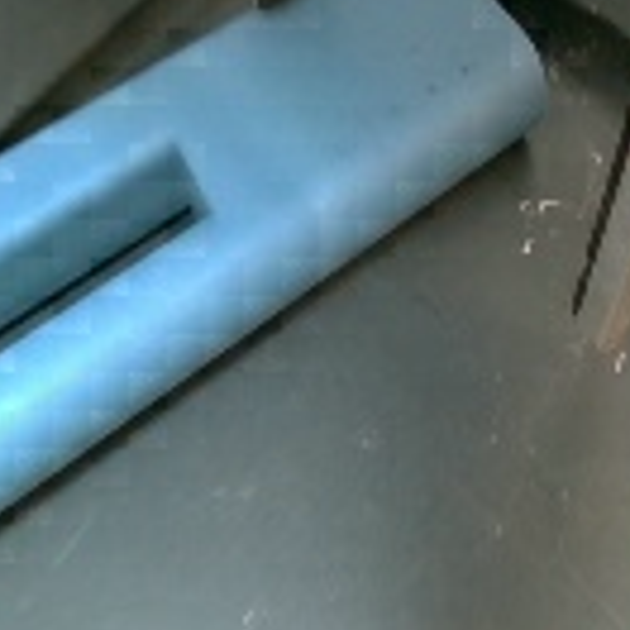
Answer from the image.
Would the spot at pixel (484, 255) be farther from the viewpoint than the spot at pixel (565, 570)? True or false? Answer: True.
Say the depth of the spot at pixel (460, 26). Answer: Approximately 16.4 cm.
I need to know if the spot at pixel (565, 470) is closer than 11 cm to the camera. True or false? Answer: False.
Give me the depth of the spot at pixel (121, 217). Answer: Roughly 16.1 cm.
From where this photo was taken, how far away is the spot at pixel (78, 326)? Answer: It's roughly 14.2 cm from the lens.
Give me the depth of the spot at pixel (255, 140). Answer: I'd estimate 15.5 cm.
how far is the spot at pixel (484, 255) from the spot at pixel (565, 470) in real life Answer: Close to 4.0 cm.
